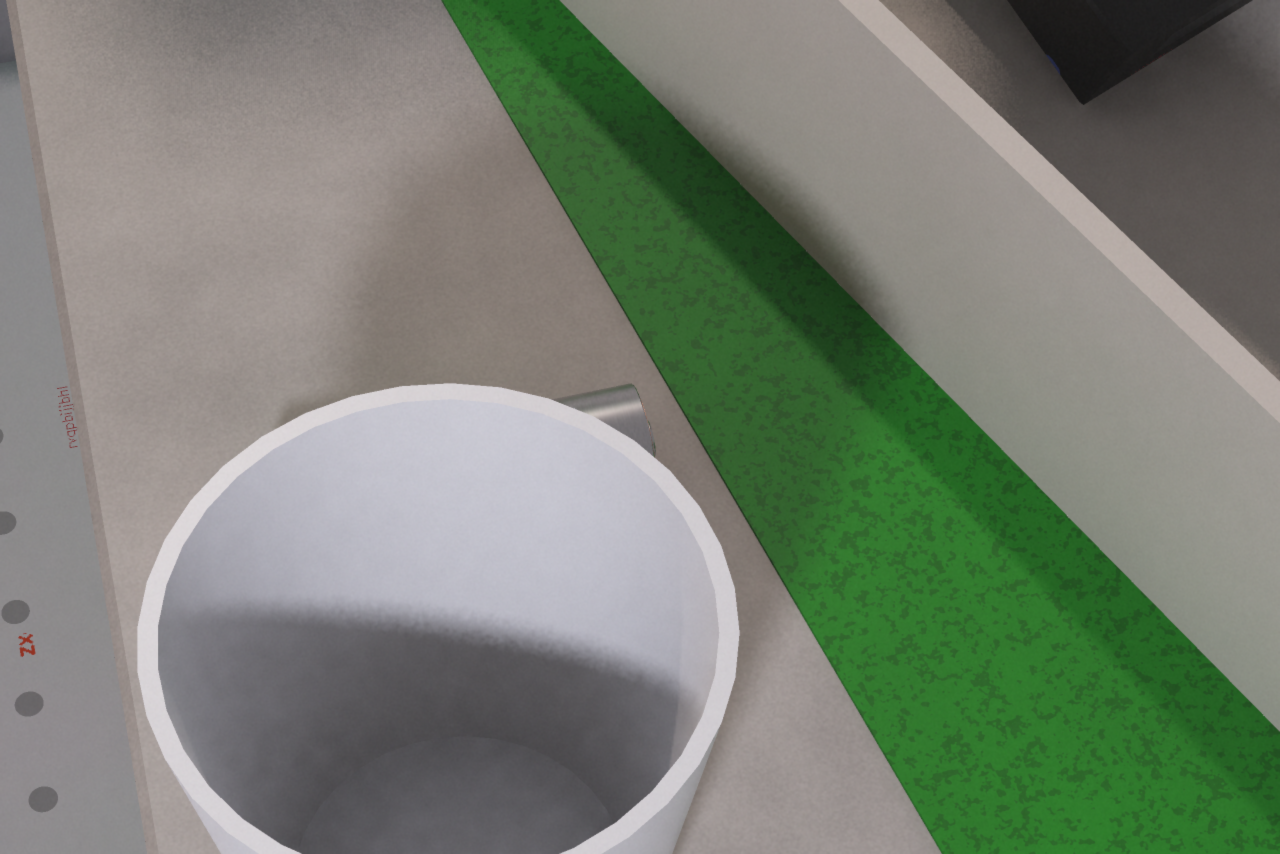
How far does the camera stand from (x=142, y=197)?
67.7cm

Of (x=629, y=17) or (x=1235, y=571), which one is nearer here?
(x=1235, y=571)

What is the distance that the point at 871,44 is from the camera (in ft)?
1.979

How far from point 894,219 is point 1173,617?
8.7cm

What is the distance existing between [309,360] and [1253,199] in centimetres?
18.2

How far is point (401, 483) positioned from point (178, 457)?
97 mm

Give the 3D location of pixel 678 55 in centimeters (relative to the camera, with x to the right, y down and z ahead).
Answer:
(0.7, -7.1, 67.1)

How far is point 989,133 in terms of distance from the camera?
0.588 m

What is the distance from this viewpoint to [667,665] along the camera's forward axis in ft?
1.819

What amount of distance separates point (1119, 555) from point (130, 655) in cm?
17.6

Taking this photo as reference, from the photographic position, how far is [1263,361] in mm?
651

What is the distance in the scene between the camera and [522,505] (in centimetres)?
56.0

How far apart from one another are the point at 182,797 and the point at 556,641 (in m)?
0.074

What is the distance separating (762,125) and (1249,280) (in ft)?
0.316

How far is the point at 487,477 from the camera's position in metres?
0.557

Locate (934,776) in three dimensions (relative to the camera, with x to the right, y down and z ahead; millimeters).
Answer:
(51, 60, 604)

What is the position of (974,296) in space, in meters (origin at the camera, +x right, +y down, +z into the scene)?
(0.059, -0.023, 0.620)

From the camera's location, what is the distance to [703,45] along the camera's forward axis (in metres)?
0.659

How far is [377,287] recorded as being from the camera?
665 millimetres

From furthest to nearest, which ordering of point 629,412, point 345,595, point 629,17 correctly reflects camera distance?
point 629,17 → point 629,412 → point 345,595

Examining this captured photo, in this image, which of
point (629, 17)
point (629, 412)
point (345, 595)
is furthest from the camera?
point (629, 17)
